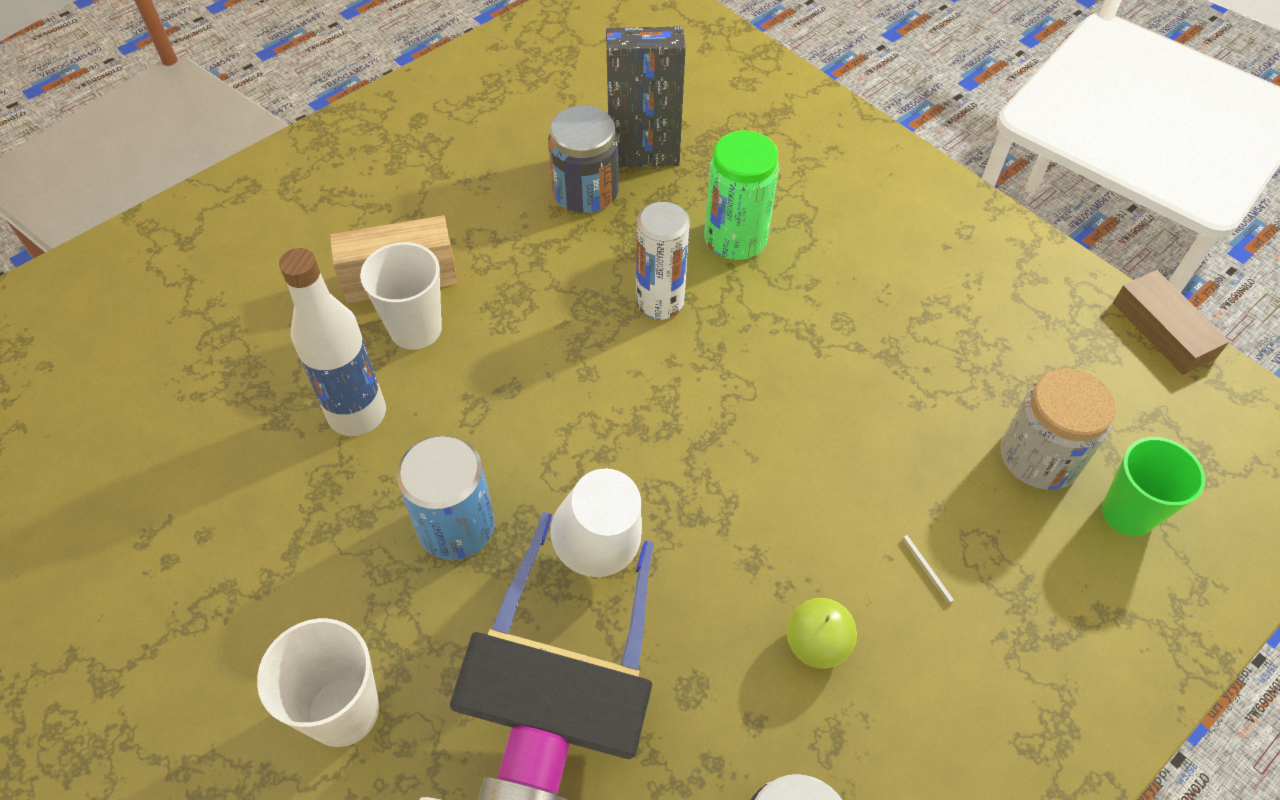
Query: What distance is there between the spot at pixel 1149,453 and the jar at 583,159?
Result: 0.649 meters
Query: How much deeper does the jar at 583,159 sit in the image than the cup at 1156,477?
Result: 0.162 meters
Query: Report the depth value at the spot at pixel 1149,453.
Result: 0.985 meters
Query: Depth-wise, the spot at pixel 158,500 or the spot at pixel 327,734: which comes first?
Result: the spot at pixel 327,734
Query: Tell me how far into the scene the spot at pixel 424,593 sits, measured from the camera.
Result: 0.969 meters
Query: I'd like to know which is nearer the camera: the spot at pixel 624,105 or the bottle at 331,349.
Result: the bottle at 331,349
